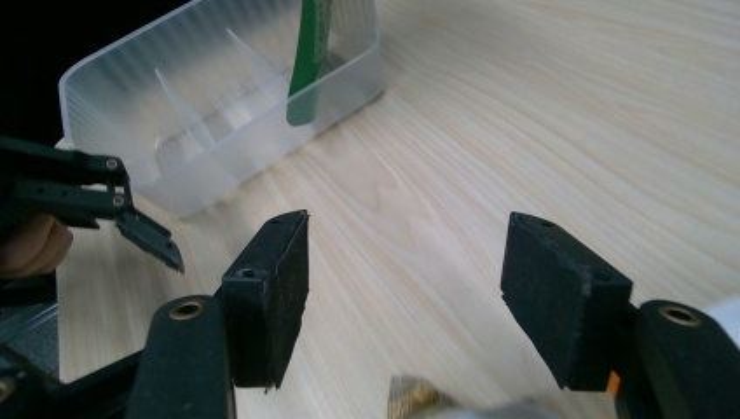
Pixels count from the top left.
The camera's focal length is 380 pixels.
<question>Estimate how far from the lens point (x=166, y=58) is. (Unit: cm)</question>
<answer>It's roughly 34.0 centimeters from the lens.</answer>
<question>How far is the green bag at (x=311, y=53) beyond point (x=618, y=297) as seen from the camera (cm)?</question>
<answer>Around 19.8 centimeters, I think.</answer>
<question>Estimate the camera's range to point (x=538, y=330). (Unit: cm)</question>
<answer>Depth: 8.4 centimeters.</answer>
